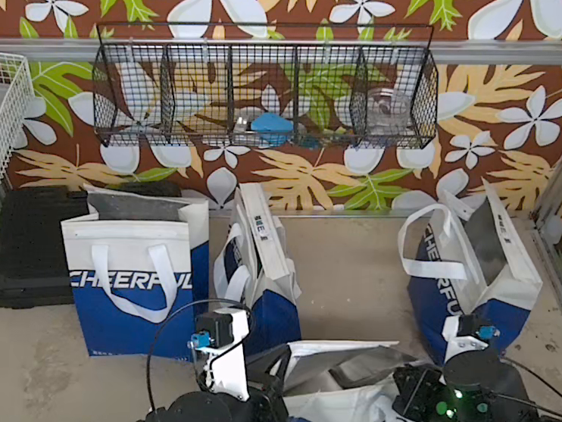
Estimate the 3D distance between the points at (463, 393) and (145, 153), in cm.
82.4
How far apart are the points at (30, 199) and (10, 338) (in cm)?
31.6
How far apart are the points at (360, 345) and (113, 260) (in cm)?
40.6
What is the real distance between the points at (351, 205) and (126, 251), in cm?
61.0
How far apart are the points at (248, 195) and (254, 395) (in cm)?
39.8
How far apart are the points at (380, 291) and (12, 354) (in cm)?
71.6
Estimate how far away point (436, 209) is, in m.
0.91
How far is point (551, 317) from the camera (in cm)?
107.6
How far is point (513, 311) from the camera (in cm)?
85.2
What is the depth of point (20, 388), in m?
0.97
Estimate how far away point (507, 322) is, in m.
0.88
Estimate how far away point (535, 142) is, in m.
1.13
